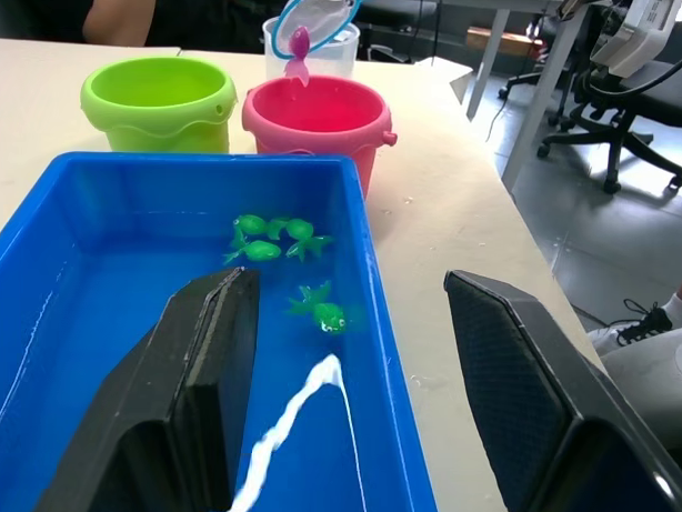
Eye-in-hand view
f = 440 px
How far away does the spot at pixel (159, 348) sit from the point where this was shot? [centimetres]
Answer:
6.2 cm
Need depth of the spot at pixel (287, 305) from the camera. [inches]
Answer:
9.9 in
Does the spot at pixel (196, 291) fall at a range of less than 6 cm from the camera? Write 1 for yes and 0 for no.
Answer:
0
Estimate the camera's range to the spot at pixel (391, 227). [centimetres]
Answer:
34.6 cm
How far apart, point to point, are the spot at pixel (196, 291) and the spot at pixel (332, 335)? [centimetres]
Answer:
16.4 cm
